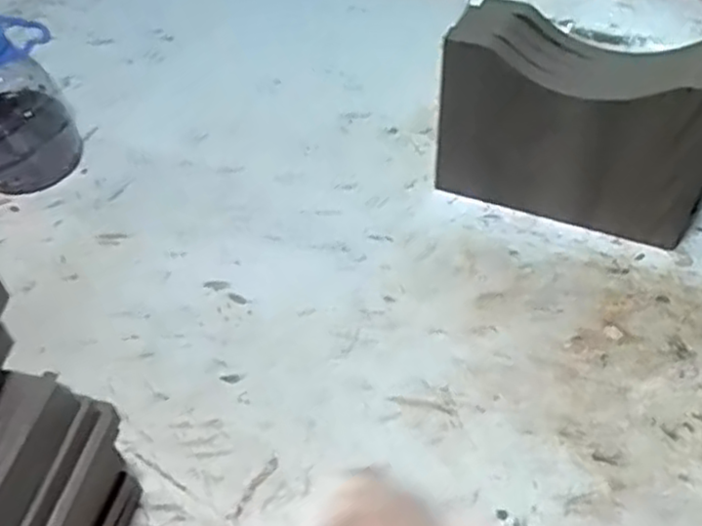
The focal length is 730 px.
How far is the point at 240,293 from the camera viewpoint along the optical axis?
0.555 meters

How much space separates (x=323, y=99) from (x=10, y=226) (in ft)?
1.003

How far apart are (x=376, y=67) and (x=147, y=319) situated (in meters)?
0.344

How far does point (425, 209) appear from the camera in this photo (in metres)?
0.610

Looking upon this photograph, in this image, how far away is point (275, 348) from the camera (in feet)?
1.717

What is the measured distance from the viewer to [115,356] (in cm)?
53.0

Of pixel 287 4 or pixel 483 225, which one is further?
pixel 287 4

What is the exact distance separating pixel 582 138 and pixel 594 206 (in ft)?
0.218

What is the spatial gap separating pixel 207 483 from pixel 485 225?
0.964 feet

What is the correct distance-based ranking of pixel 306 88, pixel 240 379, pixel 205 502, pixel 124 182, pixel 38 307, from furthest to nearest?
pixel 306 88 → pixel 124 182 → pixel 38 307 → pixel 240 379 → pixel 205 502

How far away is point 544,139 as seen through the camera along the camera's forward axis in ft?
1.781

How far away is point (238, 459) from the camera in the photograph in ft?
1.532

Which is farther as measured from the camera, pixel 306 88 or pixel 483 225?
pixel 306 88

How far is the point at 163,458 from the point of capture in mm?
470

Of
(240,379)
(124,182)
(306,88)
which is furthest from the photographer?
(306,88)

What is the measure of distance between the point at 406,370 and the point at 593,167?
0.677 feet

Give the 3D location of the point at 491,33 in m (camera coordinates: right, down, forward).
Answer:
(0.096, -0.157, 0.502)

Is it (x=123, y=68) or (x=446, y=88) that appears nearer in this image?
(x=446, y=88)

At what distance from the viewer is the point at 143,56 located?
771 millimetres

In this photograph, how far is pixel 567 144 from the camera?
53.7 centimetres

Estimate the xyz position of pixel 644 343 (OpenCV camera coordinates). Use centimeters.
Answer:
(20.6, 5.6, 51.1)

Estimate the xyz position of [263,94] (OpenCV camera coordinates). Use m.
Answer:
(-0.084, -0.162, 0.704)

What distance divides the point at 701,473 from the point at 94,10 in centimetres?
76.4
